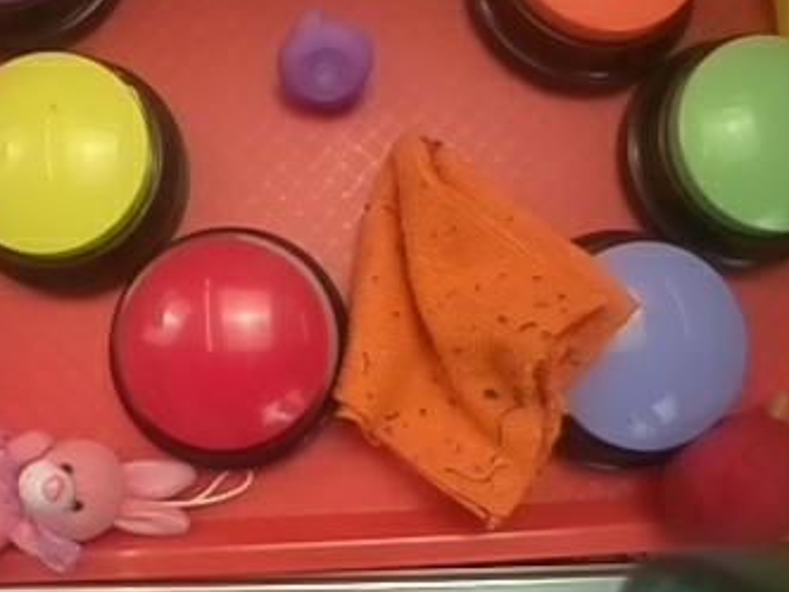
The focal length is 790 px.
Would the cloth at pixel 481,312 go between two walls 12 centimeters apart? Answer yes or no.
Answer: Yes
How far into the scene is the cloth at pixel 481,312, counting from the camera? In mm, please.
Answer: 257
